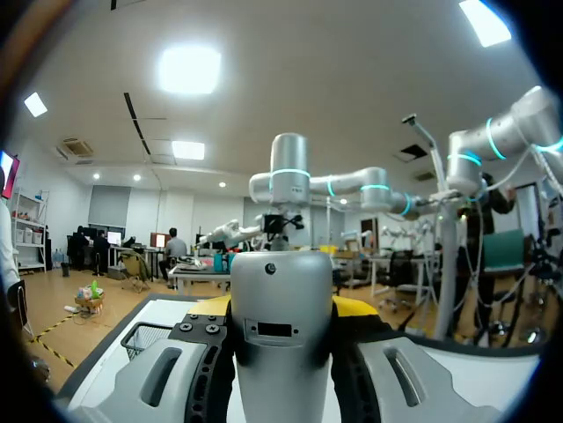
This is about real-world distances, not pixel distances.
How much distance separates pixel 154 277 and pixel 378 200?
196.62 inches

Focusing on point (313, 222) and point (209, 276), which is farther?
point (313, 222)

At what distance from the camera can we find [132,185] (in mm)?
3953

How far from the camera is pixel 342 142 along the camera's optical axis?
2785mm

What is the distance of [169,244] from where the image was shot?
340.3 centimetres

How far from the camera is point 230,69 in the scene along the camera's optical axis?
137.0 cm

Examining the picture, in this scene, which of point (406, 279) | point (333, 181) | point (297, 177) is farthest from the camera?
point (406, 279)

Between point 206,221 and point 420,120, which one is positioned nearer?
point 420,120

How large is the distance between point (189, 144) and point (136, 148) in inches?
46.06

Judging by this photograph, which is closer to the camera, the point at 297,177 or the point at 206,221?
the point at 297,177

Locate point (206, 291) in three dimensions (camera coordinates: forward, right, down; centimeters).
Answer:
(315.4, -152.7, 139.9)

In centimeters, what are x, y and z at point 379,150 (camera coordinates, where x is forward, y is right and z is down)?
(284.5, 165.3, -120.0)

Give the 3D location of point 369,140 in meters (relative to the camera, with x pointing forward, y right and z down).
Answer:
(2.619, 1.359, -1.257)

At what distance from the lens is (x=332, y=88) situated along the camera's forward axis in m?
1.67

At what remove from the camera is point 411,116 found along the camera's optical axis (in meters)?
0.66

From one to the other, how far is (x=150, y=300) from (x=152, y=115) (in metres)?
2.53

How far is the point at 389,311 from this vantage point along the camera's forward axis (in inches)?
82.78

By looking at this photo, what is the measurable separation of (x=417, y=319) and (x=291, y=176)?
2.43 m

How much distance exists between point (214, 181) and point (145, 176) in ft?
6.10

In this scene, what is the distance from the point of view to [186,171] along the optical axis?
357.3cm

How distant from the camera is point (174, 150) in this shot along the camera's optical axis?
279.3 cm

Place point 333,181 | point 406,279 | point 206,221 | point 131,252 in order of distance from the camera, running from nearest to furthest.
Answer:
point 333,181 < point 406,279 < point 131,252 < point 206,221

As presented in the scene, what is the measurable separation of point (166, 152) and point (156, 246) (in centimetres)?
221.2
